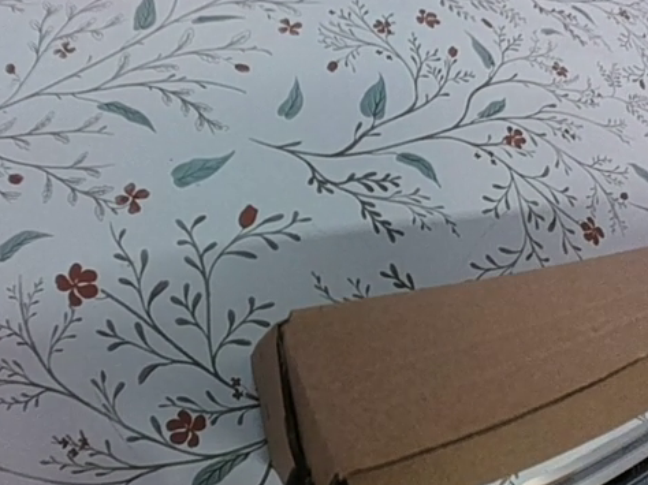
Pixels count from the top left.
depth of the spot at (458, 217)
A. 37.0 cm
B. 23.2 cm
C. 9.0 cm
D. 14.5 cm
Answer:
B
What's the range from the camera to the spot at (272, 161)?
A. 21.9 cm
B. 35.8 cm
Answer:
A
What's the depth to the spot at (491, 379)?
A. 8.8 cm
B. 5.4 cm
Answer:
A
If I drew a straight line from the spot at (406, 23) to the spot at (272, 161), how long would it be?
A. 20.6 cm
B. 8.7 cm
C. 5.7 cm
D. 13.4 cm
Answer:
D
